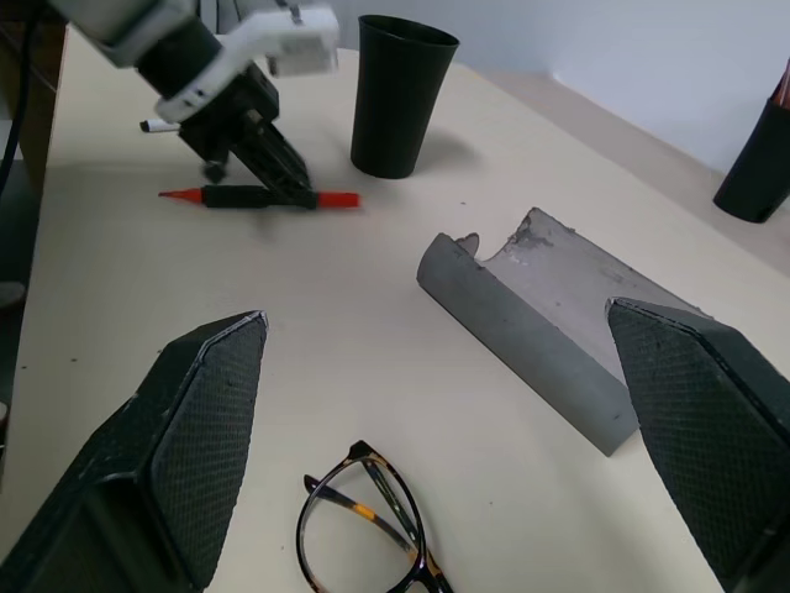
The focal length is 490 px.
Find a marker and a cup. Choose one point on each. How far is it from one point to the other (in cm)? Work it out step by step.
Marker: pixel (215, 197), depth ≈ 32.8 cm
Cup: pixel (388, 58), depth ≈ 35.4 cm
Gap across the image ≈ 15.7 cm
Depth gap = 35.4 − 32.8 = 2.6 cm
Distance = √(gap across the image² + depth gap²) = √(15.7² + 2.6²) = 15.9 cm
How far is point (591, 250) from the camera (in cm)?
33.0
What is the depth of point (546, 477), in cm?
22.3
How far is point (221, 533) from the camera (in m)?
0.074
